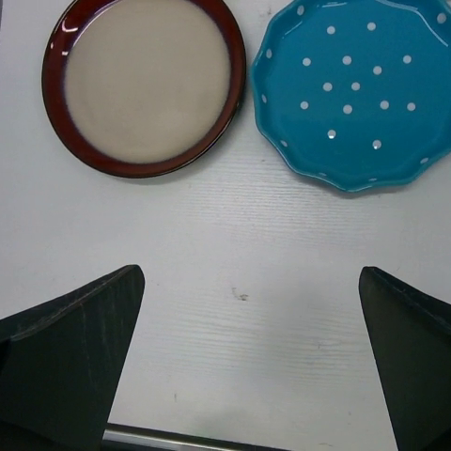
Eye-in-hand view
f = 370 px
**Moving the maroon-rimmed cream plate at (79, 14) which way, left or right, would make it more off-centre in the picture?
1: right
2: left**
2

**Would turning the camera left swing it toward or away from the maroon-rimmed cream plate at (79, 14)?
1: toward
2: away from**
1

